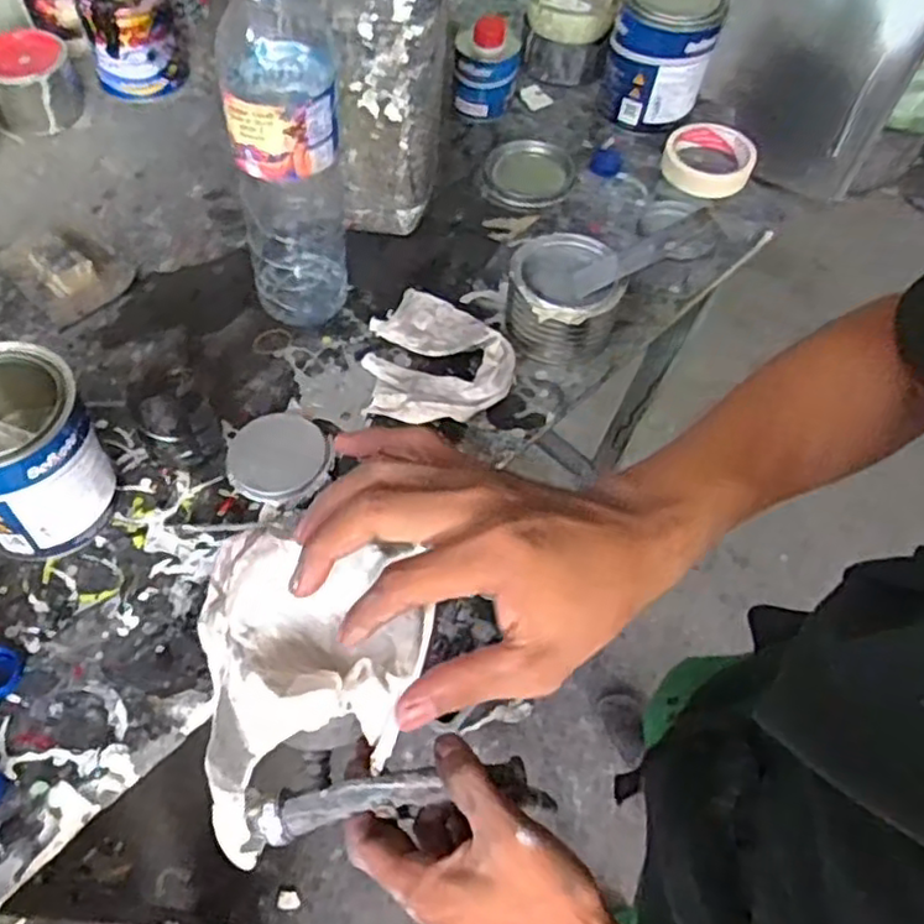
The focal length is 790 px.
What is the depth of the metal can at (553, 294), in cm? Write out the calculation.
Endpoints: (564, 232), (564, 364)
Physical size ≈ 11.9 cm
Size in the image = 364 - 232 = 132 px
Distance = focal length · physical size / size in the image = 790 · 11.9 / 132 = 71.2 cm
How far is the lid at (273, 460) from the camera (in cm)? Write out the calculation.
Endpoints: (225, 461), (334, 461)
Physical size ≈ 9.1 cm
Size in the image = 334 - 225 = 109 px
Distance = focal length · physical size / size in the image = 790 · 9.1 / 109 = 66.0 cm
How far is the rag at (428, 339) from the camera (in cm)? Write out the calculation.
Endpoints: (361, 359), (516, 358)
Physical size ≈ 13.8 cm
Size in the image = √((516 - 361)² + (359 - 358)²) = 155 px
Distance = focal length · physical size / size in the image = 790 · 13.8 / 155 = 70.3 cm
